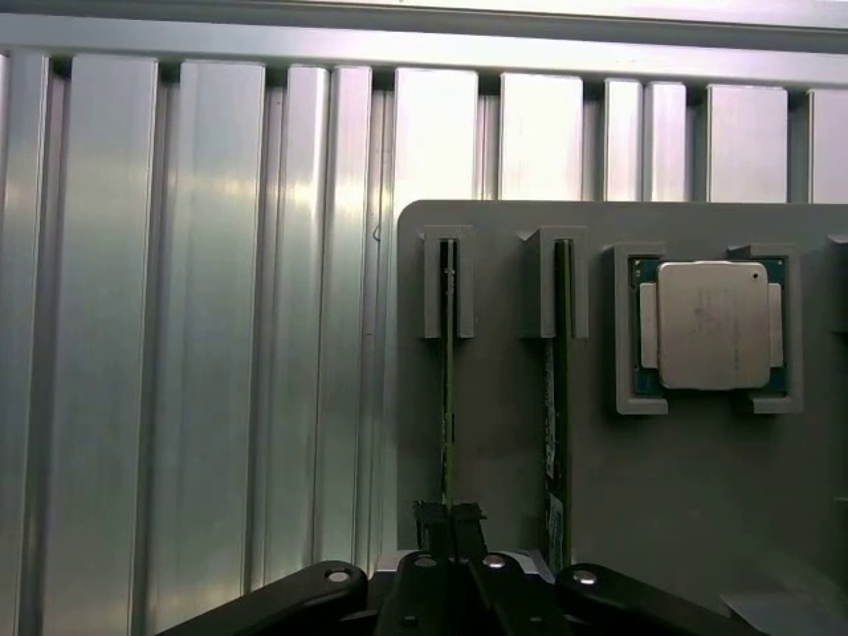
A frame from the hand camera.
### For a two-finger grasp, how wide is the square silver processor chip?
3.8 cm.

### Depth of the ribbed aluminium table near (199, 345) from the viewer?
18.9 cm.

